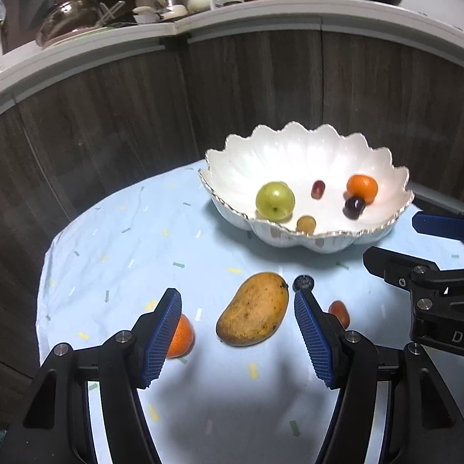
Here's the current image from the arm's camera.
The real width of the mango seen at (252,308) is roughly 4.7 cm.
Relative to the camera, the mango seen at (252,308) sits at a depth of 18.0 cm.
